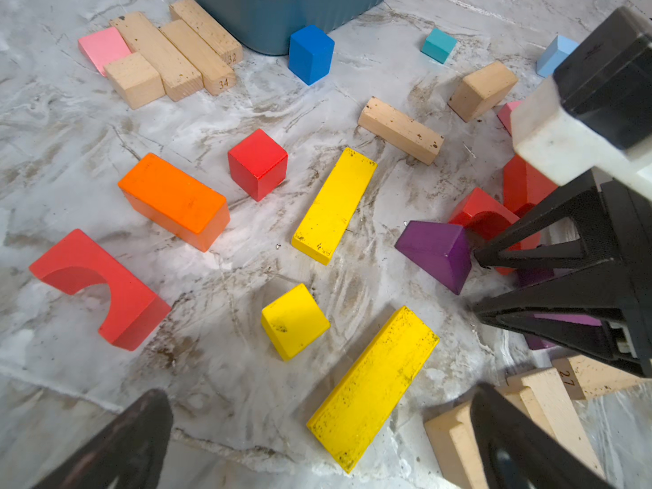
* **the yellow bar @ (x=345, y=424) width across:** 1.2 inches
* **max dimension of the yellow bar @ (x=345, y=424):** 3.4 inches
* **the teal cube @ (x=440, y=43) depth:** 12.6 inches
